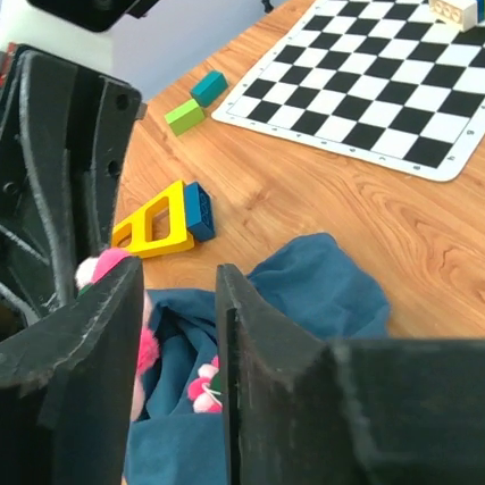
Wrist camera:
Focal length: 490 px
Input: If the photo were flipped horizontally, which side would the yellow block at (x=133, y=228) be on, right or left?
A) right
B) left
Output: A
Input: From the camera's view, which side of the gripper is the yellow block at (x=133, y=228) on, right or left?
A) right
B) left
Output: B
